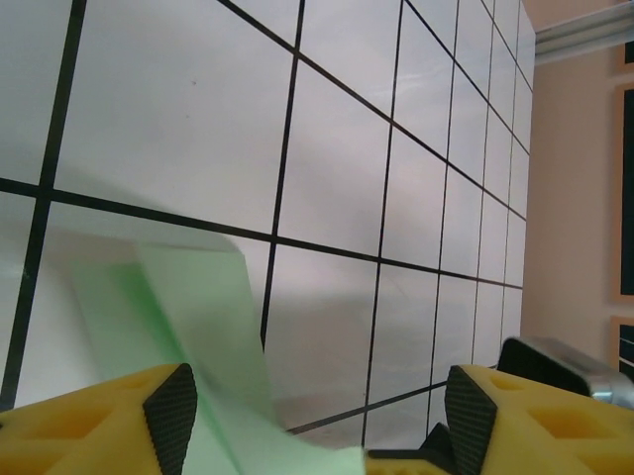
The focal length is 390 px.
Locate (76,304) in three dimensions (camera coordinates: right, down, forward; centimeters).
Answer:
(-8.0, 2.2, 13.0)

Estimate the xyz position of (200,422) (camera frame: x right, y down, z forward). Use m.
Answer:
(-0.049, 0.077, 0.165)

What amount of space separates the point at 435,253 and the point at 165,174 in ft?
0.82

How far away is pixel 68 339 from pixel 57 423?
0.07 metres

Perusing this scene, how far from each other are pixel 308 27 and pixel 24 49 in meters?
0.14

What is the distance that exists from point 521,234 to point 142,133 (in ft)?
1.79

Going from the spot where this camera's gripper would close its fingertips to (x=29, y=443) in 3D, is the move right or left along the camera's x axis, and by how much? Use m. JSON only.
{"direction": "left", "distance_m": 0.045}

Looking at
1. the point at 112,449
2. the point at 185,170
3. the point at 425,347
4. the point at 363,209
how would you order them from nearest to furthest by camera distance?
the point at 112,449 → the point at 185,170 → the point at 363,209 → the point at 425,347

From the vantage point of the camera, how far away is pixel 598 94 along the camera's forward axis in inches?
23.29

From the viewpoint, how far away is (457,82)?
37.2 centimetres

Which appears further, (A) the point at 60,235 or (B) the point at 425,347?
(B) the point at 425,347

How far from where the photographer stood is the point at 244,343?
184 millimetres

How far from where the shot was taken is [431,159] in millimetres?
331

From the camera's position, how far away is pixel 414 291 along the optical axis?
1.020 feet

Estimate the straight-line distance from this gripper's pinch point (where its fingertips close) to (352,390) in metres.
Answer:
0.17

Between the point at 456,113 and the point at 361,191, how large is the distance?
18.1 centimetres

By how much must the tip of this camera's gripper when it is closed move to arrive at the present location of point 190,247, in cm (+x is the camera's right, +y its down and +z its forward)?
(-5.3, -3.1, 6.8)

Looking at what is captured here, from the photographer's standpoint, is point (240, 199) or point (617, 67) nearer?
point (240, 199)

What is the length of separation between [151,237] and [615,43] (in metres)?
0.73

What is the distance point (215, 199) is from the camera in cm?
17.1

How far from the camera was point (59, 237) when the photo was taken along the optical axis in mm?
126

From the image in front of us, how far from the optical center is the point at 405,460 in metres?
0.15

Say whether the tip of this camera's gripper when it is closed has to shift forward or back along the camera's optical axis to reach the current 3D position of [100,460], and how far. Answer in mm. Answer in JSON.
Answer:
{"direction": "back", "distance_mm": 36}

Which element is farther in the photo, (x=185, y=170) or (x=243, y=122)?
(x=243, y=122)

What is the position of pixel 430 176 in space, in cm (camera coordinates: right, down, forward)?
(9.7, -5.3, 33.0)

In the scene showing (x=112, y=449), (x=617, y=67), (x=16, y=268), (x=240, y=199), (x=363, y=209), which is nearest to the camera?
(x=112, y=449)

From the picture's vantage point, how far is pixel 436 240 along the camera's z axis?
1.116 feet
